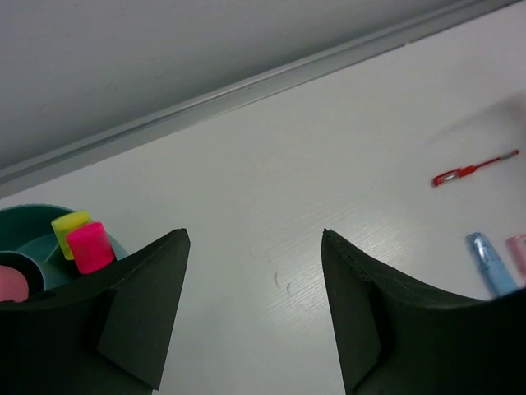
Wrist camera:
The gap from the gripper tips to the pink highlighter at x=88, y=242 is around 15.3 cm.
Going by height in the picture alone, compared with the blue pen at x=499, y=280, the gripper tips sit higher.
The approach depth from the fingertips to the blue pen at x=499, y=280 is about 8.1 cm.
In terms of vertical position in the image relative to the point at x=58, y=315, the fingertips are further up.
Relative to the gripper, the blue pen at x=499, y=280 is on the right.
